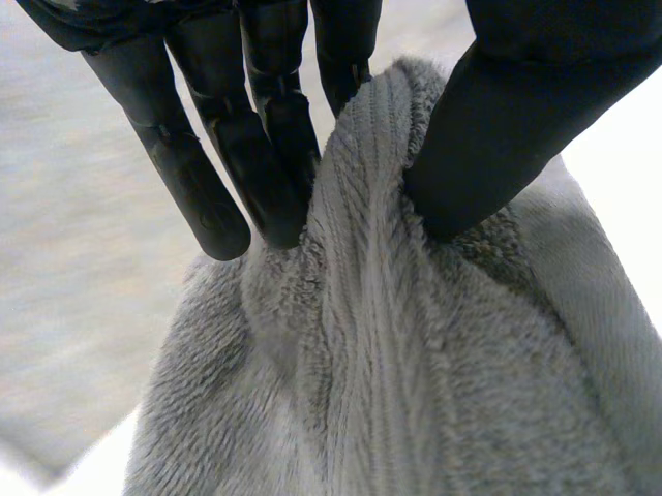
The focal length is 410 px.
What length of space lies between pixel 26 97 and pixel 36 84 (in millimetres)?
20

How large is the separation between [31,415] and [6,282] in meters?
0.186

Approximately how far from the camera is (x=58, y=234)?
0.520m

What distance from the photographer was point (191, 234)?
574mm

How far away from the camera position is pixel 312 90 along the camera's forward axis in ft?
1.958

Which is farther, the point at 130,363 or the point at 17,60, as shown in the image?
the point at 130,363

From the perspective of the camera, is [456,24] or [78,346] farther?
[456,24]

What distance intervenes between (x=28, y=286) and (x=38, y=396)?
6.00 inches

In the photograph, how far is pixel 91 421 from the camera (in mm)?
569

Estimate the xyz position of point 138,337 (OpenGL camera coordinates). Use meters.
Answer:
(-0.274, -0.122, -0.572)

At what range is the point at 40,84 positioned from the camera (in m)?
0.489

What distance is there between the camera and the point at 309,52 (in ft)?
1.921

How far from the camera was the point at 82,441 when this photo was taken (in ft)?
1.868

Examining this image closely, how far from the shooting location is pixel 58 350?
1.776ft

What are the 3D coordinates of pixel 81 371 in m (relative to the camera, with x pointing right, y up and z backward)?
(-0.346, -0.166, -0.555)

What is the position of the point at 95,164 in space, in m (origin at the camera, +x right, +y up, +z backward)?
(-0.305, 0.112, -0.521)

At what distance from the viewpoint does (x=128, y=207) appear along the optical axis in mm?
542

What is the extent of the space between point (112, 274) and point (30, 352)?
0.144m

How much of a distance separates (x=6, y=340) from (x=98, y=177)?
242mm

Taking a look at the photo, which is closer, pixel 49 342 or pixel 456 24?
pixel 49 342

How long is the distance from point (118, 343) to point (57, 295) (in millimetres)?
101
